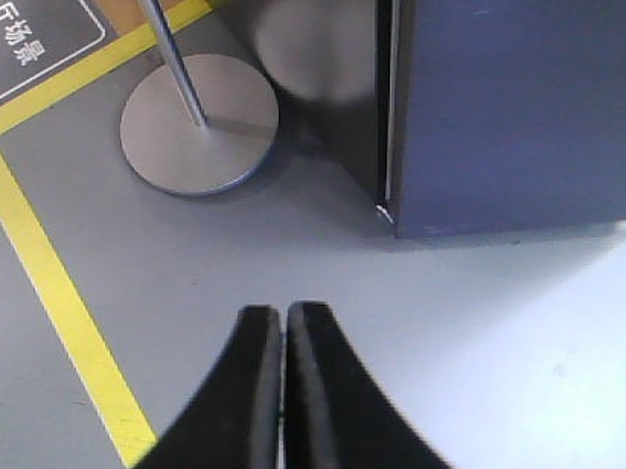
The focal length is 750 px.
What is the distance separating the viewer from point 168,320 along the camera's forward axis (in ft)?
3.78

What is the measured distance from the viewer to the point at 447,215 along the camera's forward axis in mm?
1048

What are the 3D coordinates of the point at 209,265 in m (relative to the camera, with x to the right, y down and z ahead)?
(-0.162, 0.049, 1.175)

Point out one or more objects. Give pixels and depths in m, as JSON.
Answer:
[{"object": "door", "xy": [544, 22], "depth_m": 0.651}]

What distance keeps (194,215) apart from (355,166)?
0.904ft

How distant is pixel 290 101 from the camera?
124.0cm

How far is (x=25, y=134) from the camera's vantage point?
129.0 cm

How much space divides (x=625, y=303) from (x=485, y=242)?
0.669 ft

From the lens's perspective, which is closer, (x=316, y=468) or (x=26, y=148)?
(x=316, y=468)

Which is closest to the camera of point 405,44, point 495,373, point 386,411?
point 386,411

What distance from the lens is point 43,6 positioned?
4.541ft

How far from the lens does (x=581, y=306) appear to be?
1.10 m

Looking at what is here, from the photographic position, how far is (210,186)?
1.19 meters

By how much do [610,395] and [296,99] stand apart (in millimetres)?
614

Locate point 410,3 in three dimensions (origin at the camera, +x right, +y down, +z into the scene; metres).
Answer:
(0.085, -0.200, 0.642)

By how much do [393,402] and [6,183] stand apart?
4.244ft

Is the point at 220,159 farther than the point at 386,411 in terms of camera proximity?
Yes

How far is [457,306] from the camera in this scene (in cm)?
111.6
